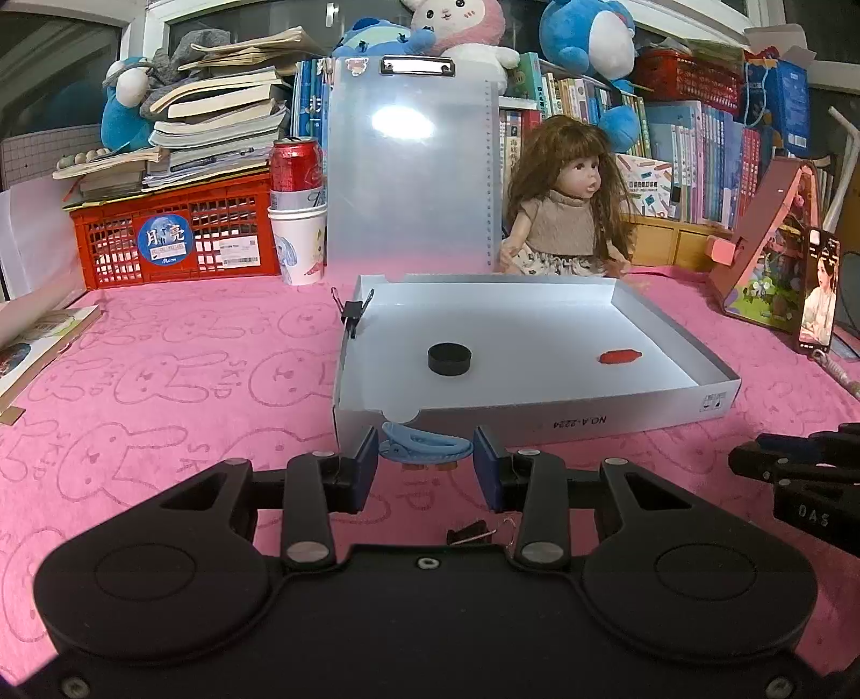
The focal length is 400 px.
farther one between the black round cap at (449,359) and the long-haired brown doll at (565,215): The long-haired brown doll.
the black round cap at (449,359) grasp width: 3.4 cm.
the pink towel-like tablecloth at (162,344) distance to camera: 33.8 cm.
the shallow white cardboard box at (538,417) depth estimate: 22.8 cm.
